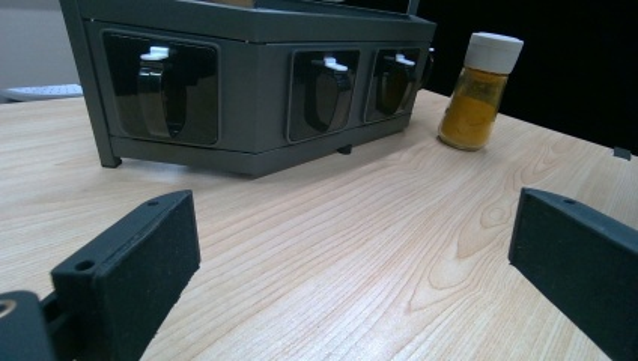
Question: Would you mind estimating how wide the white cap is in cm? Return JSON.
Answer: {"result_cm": 5.3}

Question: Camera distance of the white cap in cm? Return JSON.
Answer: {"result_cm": 37.0}

